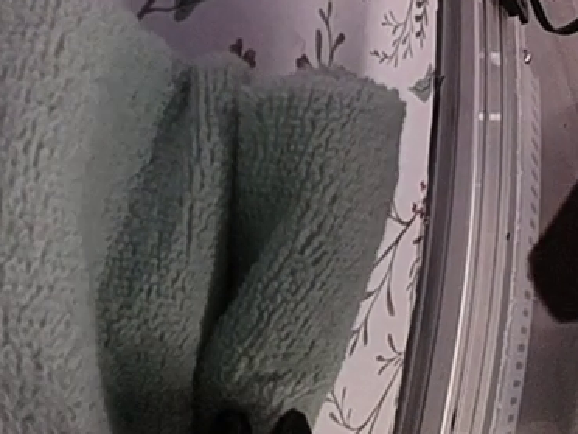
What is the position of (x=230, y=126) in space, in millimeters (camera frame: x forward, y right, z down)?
(94, -10, -16)

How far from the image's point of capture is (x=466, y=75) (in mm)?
240

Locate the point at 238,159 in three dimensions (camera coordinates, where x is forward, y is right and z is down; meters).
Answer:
(0.093, -0.009, -0.010)

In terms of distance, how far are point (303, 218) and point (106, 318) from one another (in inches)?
1.46

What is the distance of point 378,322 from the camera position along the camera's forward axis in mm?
165

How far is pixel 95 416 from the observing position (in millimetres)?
77

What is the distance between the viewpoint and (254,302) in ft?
0.288

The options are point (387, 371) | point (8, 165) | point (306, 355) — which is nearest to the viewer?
point (8, 165)

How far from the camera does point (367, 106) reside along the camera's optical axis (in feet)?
0.310

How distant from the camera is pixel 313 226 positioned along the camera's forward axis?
0.088m

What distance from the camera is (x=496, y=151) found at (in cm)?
26.4

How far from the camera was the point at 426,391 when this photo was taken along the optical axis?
0.217 m

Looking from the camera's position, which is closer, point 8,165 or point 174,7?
point 8,165

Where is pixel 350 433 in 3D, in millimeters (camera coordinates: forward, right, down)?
(154, 19, 67)

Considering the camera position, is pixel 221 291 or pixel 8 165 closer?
pixel 8 165

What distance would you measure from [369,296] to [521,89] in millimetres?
214

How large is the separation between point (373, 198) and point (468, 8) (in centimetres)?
19.3

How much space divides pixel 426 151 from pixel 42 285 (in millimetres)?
156

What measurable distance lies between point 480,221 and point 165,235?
191 mm

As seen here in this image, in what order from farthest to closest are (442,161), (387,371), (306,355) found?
(442,161), (387,371), (306,355)

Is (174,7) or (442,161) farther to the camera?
(442,161)

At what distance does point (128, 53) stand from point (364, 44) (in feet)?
0.319

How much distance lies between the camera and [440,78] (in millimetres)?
210
